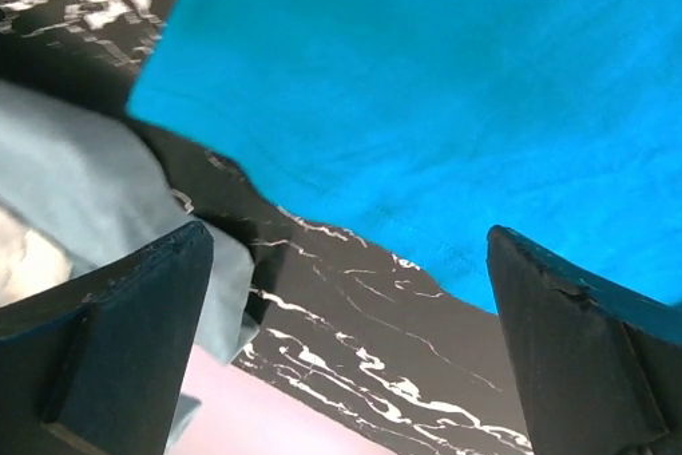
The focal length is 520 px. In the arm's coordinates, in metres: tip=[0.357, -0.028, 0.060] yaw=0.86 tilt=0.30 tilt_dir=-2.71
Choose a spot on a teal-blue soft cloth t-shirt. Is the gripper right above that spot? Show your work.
Teal-blue soft cloth t-shirt: pixel (439, 43)
Where the gripper would land: (389, 133)
Gap right in the image ≈ 0.013 m
Gap up in the image ≈ 0.037 m
Image right, in the arm's axes = (cos(yaw), sin(yaw)) = (cos(0.86), sin(0.86)) = (0.652, 0.758)
Image up, in the arm's axes = (-sin(yaw), cos(yaw)) = (-0.758, 0.652)
Move = gap right · image right + gap up · image up = 0.013 · (0.652, 0.758) + 0.037 · (-0.758, 0.652) = (-0.020, 0.034) m
New position = tip + move = (0.357, -0.028) + (-0.020, 0.034) = (0.337, 0.006) m
Distance to move = √((-0.020)² + 0.034²) = 0.039 m
Lined up (within 0.02 m)? 0.039 ≥ 0.02, so no
